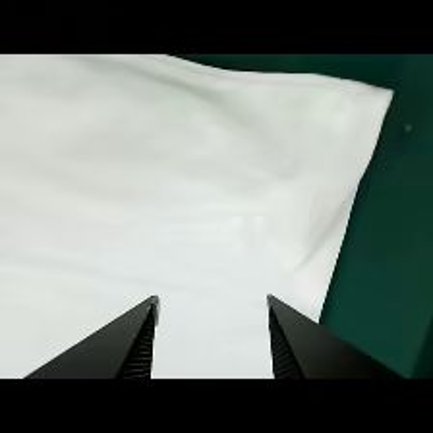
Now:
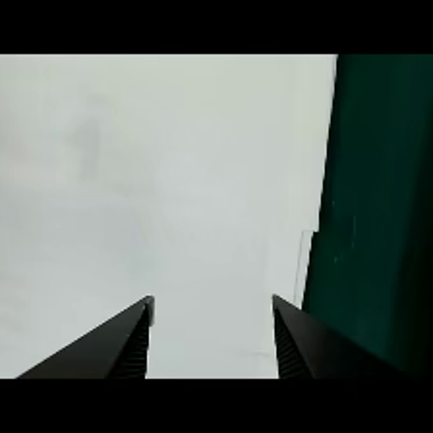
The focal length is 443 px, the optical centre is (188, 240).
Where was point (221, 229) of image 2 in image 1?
[243, 340]
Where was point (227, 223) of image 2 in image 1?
[249, 336]
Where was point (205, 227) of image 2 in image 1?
[229, 336]
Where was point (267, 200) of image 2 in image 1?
hidden
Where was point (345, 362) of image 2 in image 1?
on the gripper
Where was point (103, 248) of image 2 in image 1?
hidden
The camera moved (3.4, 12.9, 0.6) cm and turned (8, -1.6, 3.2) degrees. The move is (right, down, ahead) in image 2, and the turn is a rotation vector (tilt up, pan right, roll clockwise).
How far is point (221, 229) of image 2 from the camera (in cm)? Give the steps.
Match in image 1: (243, 340)
Lens distortion: small
Without the rotation = (243, 340) rotated by (-8, 1.6, -3.2) degrees = (266, 404)
Shift in y = 404 - 229 = 175 px
Pixels from centre = 404 - 240 = 164 px
Depth = (focal length * move down - pixels from centre * move ahead) / shift = (443 * 12.9 - 164 * 0.6) / 175 = (5714.7 - 98.4) / 175 = 5616.3 / 175 = 32.1 cm
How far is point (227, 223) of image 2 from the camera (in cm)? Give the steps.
Match in image 1: (249, 336)
Lens distortion: small
Without the rotation = (249, 336) rotated by (-8, 1.6, -3.2) degrees = (272, 400)
Shift in y = 400 - 223 = 177 px
Pixels from centre = 400 - 240 = 160 px
Depth = (focal length * move down - pixels from centre * move ahead) / shift = (443 * 12.9 - 160 * 0.6) / 177 = (5714.7 - 96) / 177 = 5618.7 / 177 = 31.7 cm
